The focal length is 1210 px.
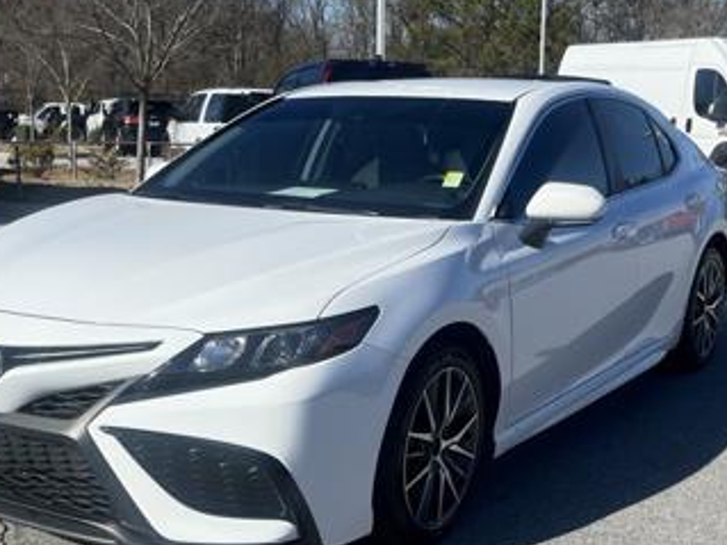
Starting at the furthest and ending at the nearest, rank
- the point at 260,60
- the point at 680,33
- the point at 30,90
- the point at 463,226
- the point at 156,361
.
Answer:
the point at 680,33 → the point at 260,60 → the point at 30,90 → the point at 463,226 → the point at 156,361

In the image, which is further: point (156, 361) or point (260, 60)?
point (260, 60)

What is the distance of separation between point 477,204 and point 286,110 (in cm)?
143

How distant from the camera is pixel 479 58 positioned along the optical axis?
191 feet

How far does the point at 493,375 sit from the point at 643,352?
1.67 m

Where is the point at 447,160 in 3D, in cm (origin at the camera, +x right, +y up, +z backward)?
(32, 43, -465)

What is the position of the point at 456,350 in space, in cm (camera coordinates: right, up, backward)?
(31, -26, -398)

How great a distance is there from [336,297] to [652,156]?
115 inches

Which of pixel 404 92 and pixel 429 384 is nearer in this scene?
pixel 429 384

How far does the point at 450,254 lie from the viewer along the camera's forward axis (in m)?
4.00

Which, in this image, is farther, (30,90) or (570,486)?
(30,90)

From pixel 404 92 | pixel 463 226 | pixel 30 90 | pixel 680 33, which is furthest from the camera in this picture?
pixel 680 33

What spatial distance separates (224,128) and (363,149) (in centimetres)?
95

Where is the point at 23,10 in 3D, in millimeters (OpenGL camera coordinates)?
(-8690, 6692, -31339)

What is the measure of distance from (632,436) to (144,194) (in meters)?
2.40

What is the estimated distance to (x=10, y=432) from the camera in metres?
3.45

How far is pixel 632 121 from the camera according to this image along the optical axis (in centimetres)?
586

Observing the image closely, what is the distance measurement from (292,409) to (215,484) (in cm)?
30

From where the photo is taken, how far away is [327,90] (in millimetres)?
5678

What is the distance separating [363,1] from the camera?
188ft

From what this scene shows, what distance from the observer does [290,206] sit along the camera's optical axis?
15.1 ft

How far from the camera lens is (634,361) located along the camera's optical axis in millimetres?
5531

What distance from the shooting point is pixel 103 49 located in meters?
25.4
